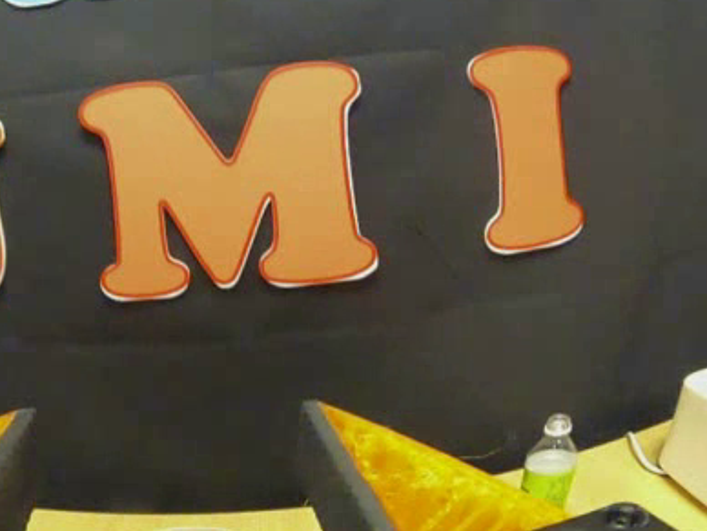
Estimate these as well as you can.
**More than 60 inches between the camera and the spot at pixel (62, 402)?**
no

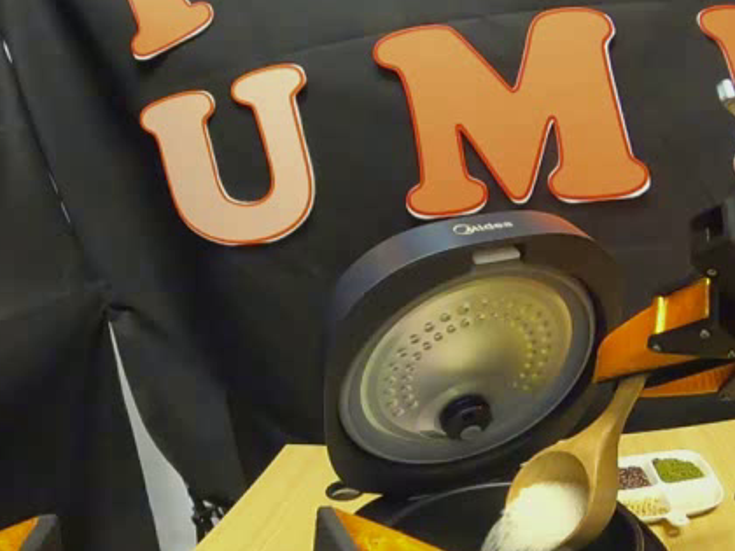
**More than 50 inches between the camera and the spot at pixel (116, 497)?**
no

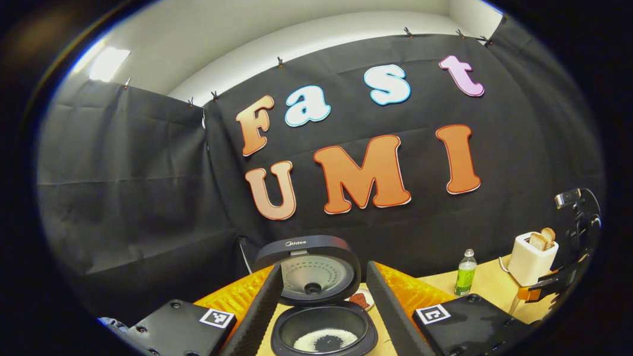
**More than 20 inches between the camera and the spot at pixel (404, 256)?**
yes

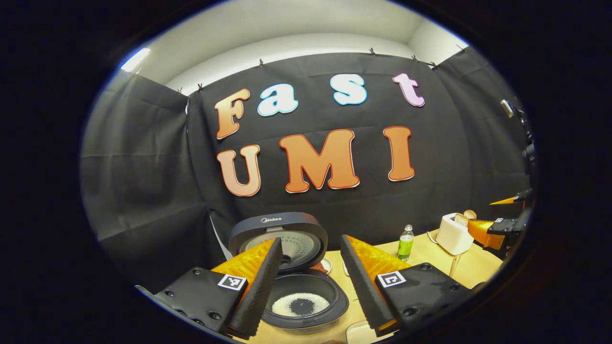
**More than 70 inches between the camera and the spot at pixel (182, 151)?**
no

